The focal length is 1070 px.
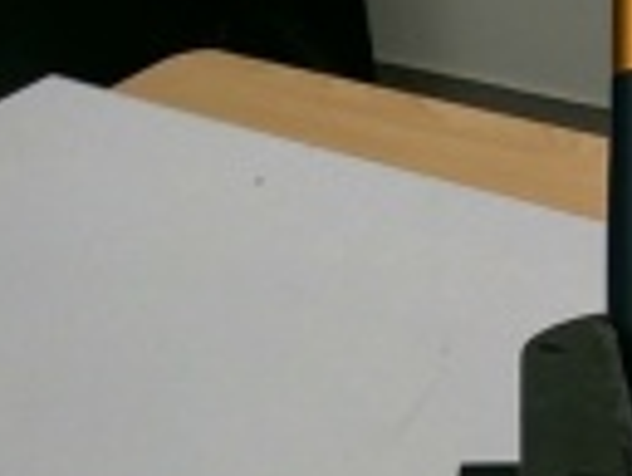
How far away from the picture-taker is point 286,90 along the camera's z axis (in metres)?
0.642

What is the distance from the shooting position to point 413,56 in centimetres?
185.3

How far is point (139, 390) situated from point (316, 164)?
0.526 feet

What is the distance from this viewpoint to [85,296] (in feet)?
1.501

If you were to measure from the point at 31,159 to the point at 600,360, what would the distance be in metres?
0.521

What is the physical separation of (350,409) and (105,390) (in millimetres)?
94

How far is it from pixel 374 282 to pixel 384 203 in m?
0.060

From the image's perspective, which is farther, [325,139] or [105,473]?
[325,139]

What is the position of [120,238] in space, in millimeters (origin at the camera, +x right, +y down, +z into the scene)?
(-81, 1, 491)

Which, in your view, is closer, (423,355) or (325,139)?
(423,355)

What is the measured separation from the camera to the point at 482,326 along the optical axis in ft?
1.262

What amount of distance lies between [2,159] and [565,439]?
1.770 ft

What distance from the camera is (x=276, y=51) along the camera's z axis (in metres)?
1.627

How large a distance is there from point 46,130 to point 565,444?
558mm

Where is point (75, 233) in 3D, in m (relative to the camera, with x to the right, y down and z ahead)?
(-0.101, -0.001, 0.504)

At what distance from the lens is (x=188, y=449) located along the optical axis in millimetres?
363

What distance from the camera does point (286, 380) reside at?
38.2 centimetres

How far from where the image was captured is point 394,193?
1.568 ft

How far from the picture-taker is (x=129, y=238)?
0.489 meters

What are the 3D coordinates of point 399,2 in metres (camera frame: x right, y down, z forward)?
(0.145, -0.385, 1.811)
